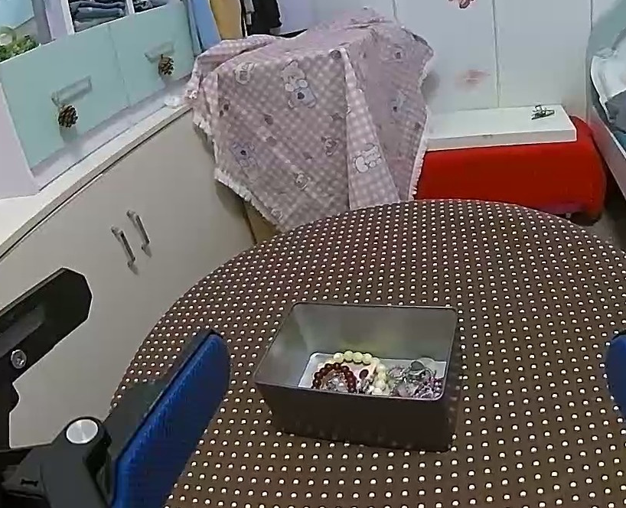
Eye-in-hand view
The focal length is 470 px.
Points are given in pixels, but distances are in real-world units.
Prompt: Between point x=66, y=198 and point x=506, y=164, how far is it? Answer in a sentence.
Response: distance from point x=506, y=164 to point x=66, y=198 is roughly 136.4cm

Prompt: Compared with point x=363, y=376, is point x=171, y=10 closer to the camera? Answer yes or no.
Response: No

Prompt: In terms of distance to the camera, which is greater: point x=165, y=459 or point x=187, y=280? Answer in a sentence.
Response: Out of point x=165, y=459 and point x=187, y=280, the one further from the camera is point x=187, y=280.

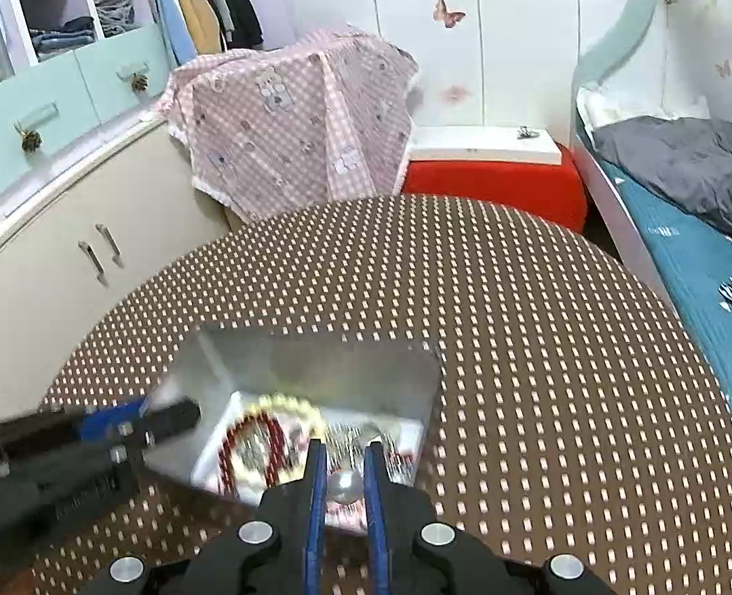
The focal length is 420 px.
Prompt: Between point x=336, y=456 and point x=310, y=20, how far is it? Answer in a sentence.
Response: distance from point x=310, y=20 to point x=336, y=456 is roughly 172.2cm

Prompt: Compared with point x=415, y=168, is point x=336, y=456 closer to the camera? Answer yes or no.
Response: Yes

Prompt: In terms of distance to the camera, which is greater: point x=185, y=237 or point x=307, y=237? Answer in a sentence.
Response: Out of point x=185, y=237 and point x=307, y=237, the one further from the camera is point x=185, y=237.

